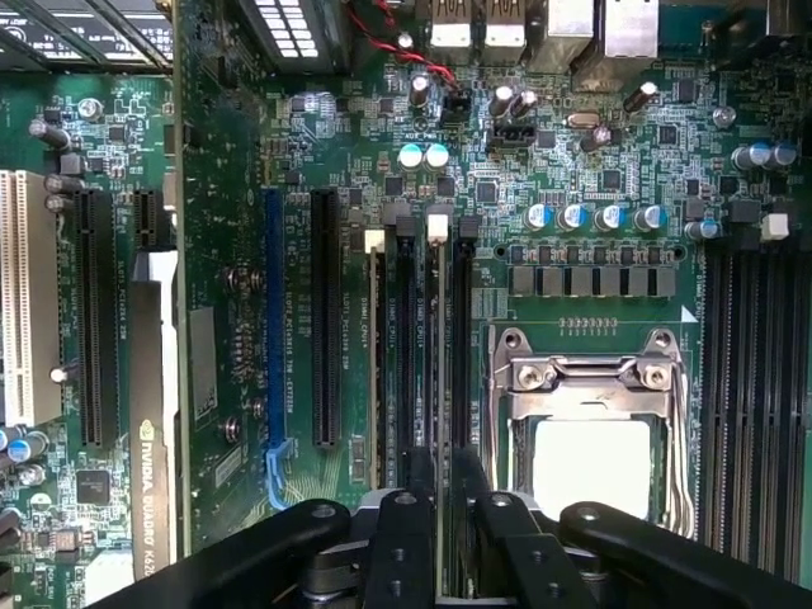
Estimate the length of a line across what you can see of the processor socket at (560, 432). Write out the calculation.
Actual size ≈ 7.4 cm
Endpoints: (486, 432), (685, 432)
Size in pixels = 685 - 486 = 199 px
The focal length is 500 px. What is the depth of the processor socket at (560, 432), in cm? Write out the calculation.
Depth = focal length · actual size / size in pixels = 500 · 7.4 / 199 = 18.6 cm
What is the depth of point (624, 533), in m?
0.10
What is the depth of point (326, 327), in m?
0.18
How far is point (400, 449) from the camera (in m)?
0.18
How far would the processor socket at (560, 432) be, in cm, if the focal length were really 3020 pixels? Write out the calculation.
Depth = focal length · actual size / size in pixels = 3020 · 7.4 / 199 = 112.3 cm
